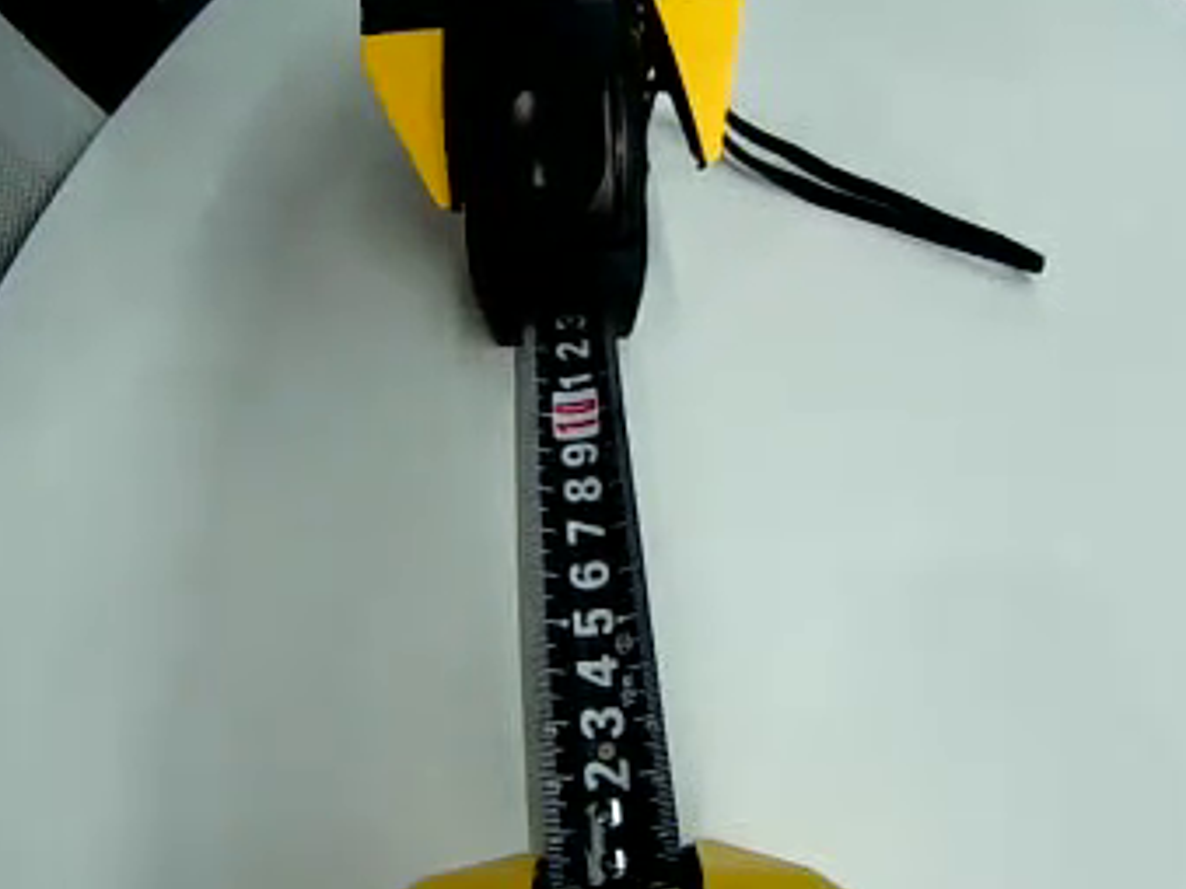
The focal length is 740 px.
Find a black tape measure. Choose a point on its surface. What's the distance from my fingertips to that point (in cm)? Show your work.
Where the fingertips would meet: at (646, 845), depth ~ 12.5 cm
Black tape measure: at (606, 831), depth ~ 11.6 cm
Ahead = object depth - fingertip depth = 11.6 - 12.5 = -0.9 cm
Right of the fingertips ~ -0.7 cm
Down from the fingertips ~ -0.8 cm
Distance = sqrt(ahead**2 + right**2 + down**2) = sqrt((-0.9)**2 + (-0.7)**2 + (-0.8)**2) = 1.4 cm
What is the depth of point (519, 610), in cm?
15.2
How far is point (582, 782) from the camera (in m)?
0.121
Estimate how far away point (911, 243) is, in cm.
21.3
